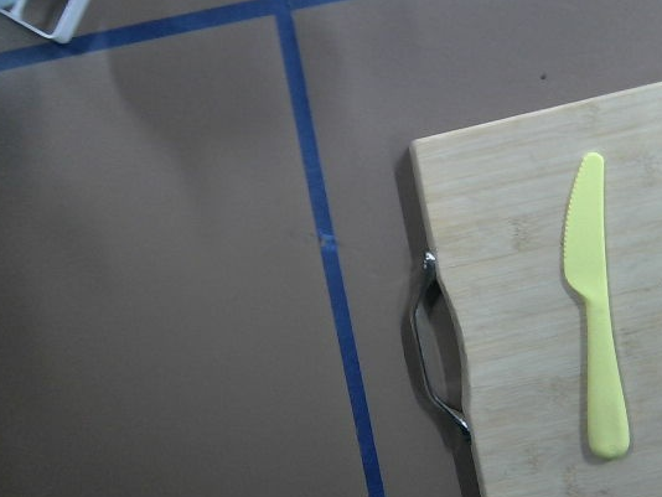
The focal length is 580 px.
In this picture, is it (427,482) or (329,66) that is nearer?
(329,66)

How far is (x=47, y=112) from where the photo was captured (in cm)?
32.6

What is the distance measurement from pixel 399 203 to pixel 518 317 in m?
0.09

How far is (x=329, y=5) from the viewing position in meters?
0.32

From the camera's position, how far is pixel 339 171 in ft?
1.07

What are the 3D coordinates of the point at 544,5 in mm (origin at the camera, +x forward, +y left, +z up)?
(316, -117, 133)

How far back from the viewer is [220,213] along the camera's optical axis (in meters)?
0.33

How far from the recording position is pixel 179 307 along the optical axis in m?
0.34

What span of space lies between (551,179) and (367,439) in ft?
0.60

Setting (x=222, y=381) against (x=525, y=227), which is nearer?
(x=525, y=227)

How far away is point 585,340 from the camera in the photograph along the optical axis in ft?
1.04

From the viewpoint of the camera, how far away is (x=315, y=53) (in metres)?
0.32

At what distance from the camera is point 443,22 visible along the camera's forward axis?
1.042 feet

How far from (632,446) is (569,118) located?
0.19 m

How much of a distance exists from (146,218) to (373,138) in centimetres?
13.6

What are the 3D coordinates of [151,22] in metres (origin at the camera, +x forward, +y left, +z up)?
(0.320, 0.098, 0.124)

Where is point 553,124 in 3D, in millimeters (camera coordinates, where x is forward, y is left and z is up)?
(308, -119, 66)

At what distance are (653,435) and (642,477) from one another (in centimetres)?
2.6

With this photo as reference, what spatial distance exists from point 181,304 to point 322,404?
0.333 ft

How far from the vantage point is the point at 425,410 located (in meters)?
0.34

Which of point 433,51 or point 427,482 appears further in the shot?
point 427,482
